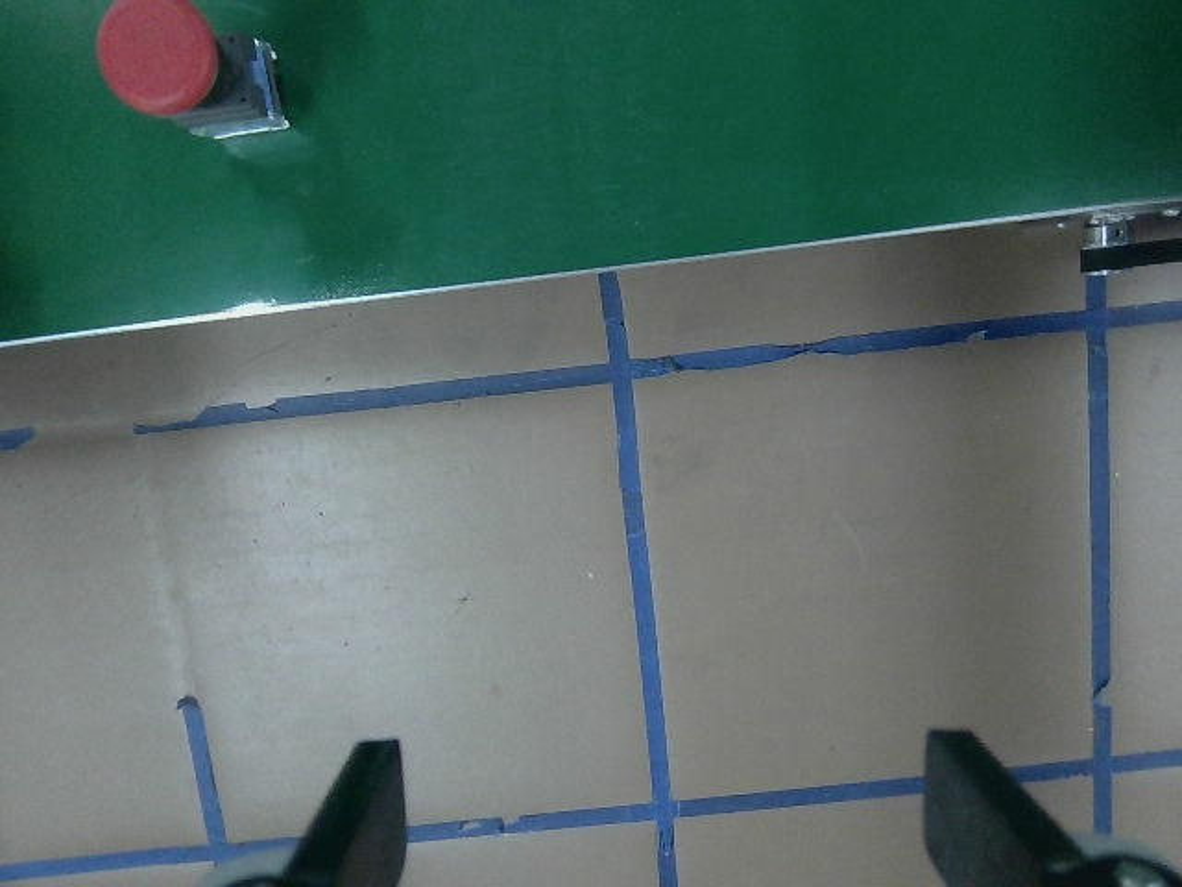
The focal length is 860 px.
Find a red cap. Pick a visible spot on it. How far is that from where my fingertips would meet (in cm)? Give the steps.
Where the fingertips would meet: pixel (658, 755), depth ≈ 16.0 cm
Red cap: pixel (157, 45), depth ≈ 28.4 cm
Ahead = object depth - fingertip depth = 28.4 - 16.0 = 12.4 cm
Right of the fingertips ≈ -15.7 cm
Down from the fingertips ≈ -19.1 cm
Distance = sqrt(ahead^2 + right^2 + down^2) = sqrt(12.4^2 + (-15.7)^2 + (-19.1)^2) = 27.7 cm
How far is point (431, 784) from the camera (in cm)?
46.6
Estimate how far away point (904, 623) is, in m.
0.45
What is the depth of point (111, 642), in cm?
45.4
